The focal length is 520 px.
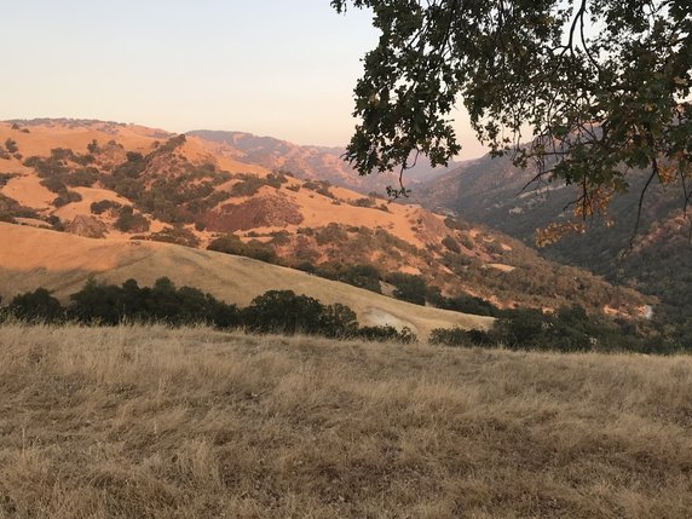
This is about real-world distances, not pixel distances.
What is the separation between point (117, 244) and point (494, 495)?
55557 millimetres

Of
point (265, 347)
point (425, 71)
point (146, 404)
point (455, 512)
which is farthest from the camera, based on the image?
point (265, 347)

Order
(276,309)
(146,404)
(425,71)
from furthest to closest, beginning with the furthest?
(276,309) → (146,404) → (425,71)

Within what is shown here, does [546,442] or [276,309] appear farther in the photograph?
[276,309]

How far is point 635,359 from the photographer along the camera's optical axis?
38.5ft

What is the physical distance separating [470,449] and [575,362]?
252 inches

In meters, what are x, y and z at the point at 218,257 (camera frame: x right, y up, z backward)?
(-12.99, 0.29, -54.31)

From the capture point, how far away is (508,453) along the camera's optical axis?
5.15 metres

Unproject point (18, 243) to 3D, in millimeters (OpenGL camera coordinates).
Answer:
(-32516, 1627, -54003)

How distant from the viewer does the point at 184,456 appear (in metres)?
4.51

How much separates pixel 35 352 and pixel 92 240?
176 ft

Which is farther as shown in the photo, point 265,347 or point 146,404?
point 265,347

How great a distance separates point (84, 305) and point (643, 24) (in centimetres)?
3063

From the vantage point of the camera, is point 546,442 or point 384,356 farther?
point 384,356

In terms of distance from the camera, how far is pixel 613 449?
17.3 ft

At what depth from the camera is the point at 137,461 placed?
14.9ft

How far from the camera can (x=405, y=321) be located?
47029mm

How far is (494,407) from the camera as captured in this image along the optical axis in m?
6.44

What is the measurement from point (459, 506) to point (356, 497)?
2.61 ft

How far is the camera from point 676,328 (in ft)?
252

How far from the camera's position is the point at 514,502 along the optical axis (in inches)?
159

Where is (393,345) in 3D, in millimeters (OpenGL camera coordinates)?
(1139, -2005, -12200)

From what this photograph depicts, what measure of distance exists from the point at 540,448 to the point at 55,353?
674 centimetres
